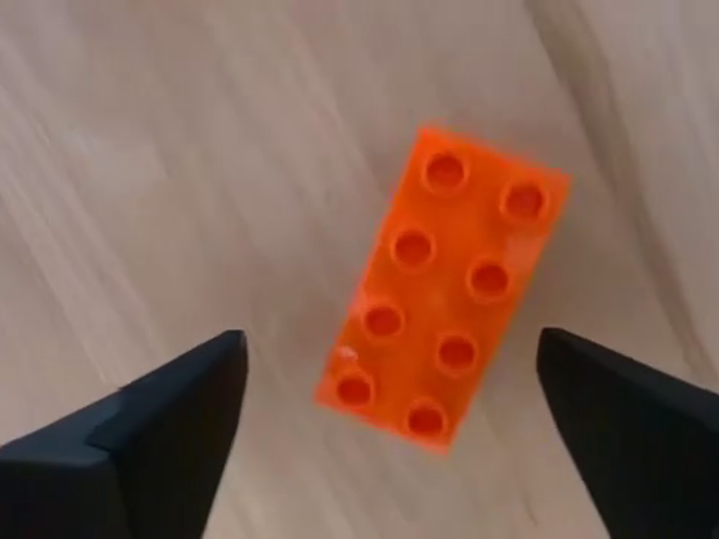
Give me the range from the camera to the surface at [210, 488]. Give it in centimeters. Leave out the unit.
8.6
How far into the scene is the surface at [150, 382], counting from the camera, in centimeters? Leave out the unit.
7.9
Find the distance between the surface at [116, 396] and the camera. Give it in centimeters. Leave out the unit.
7.4
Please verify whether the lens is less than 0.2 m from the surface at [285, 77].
Yes
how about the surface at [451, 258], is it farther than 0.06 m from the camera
Yes
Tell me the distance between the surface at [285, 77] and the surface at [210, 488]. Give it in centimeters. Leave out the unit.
9.3
